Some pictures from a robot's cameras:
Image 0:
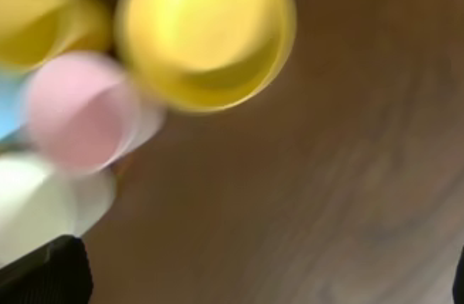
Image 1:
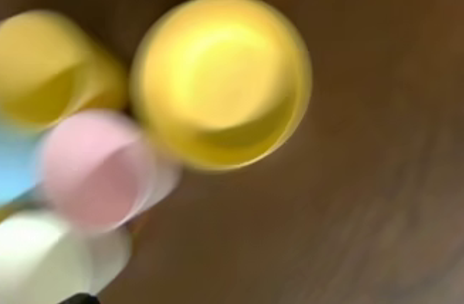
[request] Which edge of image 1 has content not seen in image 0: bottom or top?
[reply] top
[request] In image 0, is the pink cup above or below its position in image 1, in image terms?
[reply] above
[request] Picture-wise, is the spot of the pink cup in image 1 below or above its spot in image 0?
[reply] below
